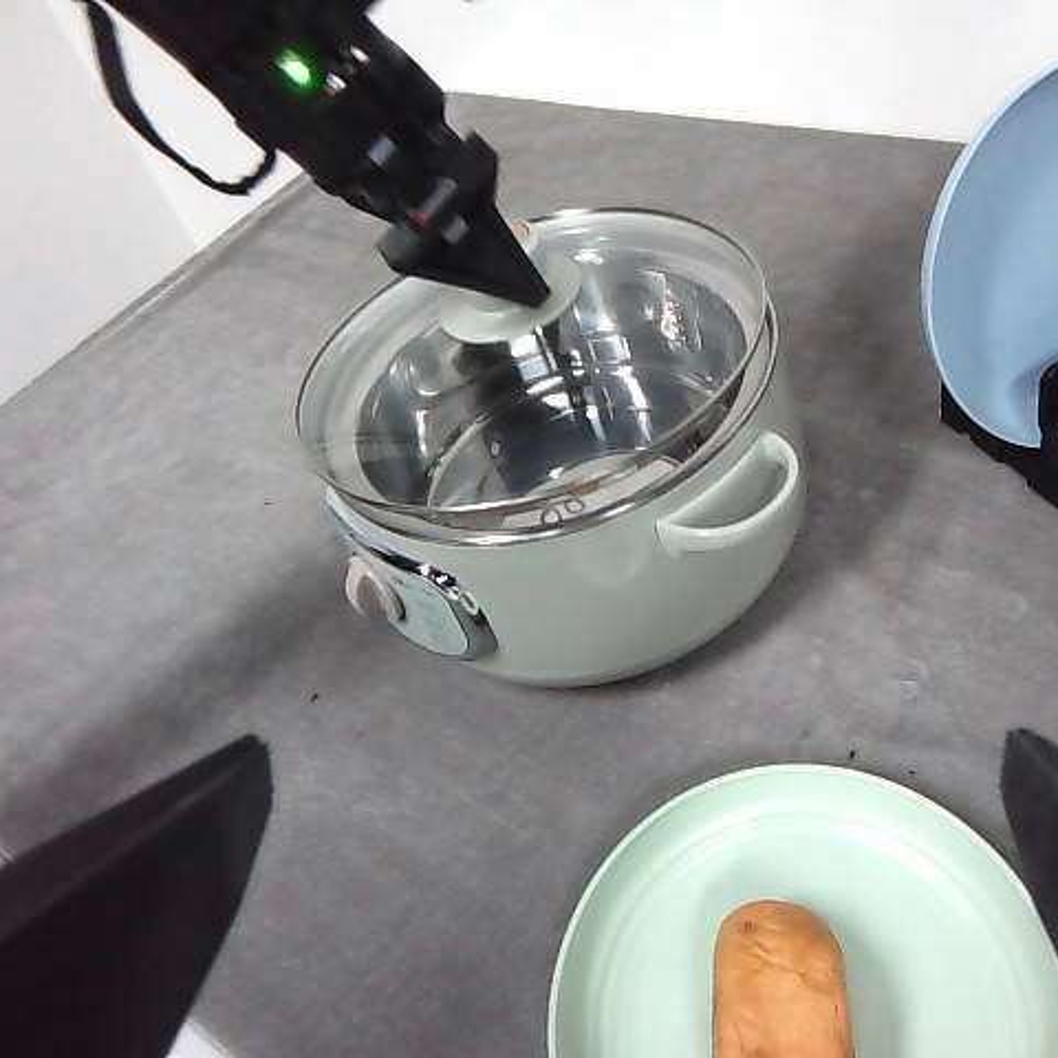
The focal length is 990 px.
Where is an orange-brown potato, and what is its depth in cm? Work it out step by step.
Position in the image: (781, 979)
Opposite edges: (715, 978), (845, 978)
Apparent size = 845 - 715 = 130 px
True size ≈ 4.7 cm
Depth = focal length × true size / apparent size = 990 × 4.7 / 130 = 35.8 cm
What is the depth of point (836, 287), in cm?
70.9
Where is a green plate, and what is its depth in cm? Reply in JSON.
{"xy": [953, 964], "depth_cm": 39.9}
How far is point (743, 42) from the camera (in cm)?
85.1
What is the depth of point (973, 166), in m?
0.478
